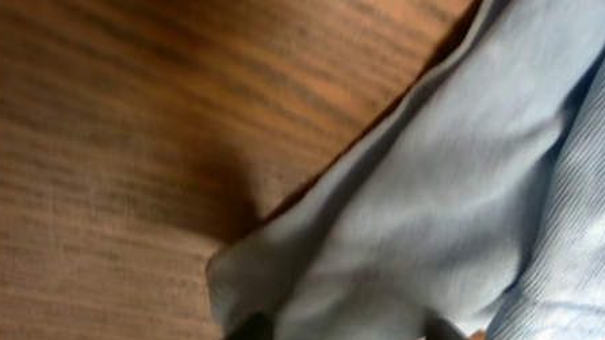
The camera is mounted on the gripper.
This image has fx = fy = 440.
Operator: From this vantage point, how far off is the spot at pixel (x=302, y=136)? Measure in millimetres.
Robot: 96 millimetres
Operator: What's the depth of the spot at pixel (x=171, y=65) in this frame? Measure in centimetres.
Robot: 8.7 centimetres
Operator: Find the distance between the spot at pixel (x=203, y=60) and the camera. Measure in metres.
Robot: 0.087 metres
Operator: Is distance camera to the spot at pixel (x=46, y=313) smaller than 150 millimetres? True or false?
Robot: true
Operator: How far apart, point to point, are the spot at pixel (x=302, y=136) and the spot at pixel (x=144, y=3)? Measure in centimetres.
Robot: 3.8 centimetres
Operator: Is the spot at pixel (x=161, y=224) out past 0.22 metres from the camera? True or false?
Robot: false
